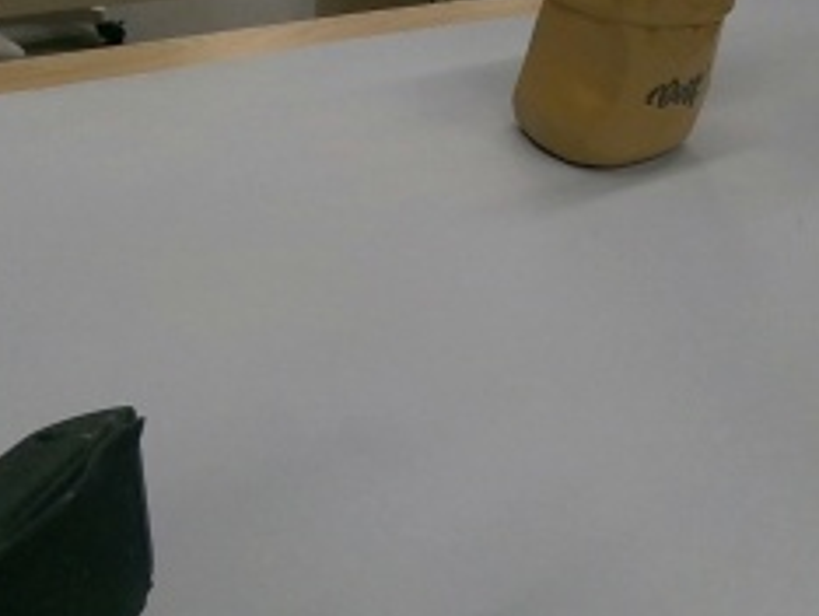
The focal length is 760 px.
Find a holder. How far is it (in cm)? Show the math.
Location: (617, 64)
Endpoints: (534, 32), (709, 84)
Apparent span = √((709 − 534)² + (84 − 32)²) = 183 px
Actual span ≈ 7.7 cm
Distance = focal length × actual span ÷ apparent span = 760 × 7.7 ÷ 183 = 32.0 cm
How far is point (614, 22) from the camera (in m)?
0.290
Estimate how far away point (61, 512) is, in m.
0.070
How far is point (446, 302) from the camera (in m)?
0.252
